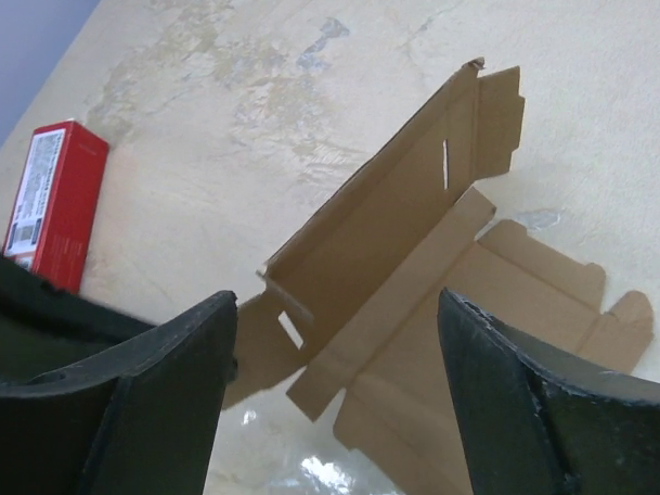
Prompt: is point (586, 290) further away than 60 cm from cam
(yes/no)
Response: no

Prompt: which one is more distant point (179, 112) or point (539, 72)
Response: point (179, 112)

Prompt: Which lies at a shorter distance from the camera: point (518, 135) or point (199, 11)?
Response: point (518, 135)

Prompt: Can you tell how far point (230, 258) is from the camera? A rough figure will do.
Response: 33 cm

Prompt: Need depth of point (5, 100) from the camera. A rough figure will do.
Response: 51 cm

